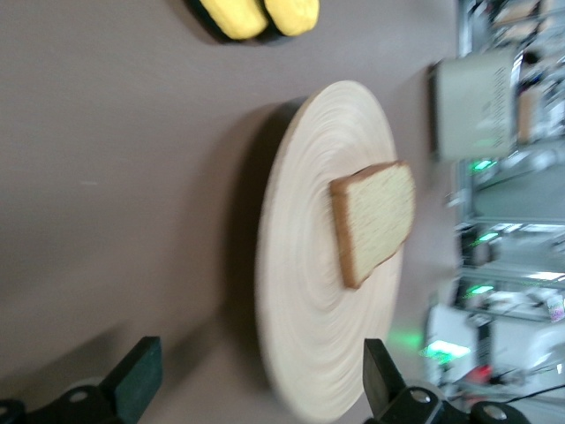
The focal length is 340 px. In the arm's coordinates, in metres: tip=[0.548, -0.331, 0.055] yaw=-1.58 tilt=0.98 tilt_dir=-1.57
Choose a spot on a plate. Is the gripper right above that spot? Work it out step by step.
Plate: at (308, 292)
Going straight down, the gripper lands at: (183, 320)
Offset right in the image: about 0.111 m
Offset up in the image: about -0.010 m (measured parallel to the ground, though from here the point appears above the landing spot)
Image right, in the arm's axes = (cos(yaw), sin(yaw)) = (cos(-1.58), sin(-1.58)) = (-0.009, -1.000)
Image up, in the arm's axes = (-sin(yaw), cos(yaw)) = (1.000, -0.009)
Move = offset right * image right + offset up * image up = 0.111 * (-0.009, -1.000) + (-0.010) * (1.000, -0.009) = (-0.011, -0.111) m
Goal = tip + move = (0.548, -0.331) + (-0.011, -0.111) = (0.537, -0.442) m
Distance to move = sqrt((-0.011)^2 + (-0.111)^2) = 0.112 m
Lined up (within 0.02 m)? 0.112 >= 0.02, so no
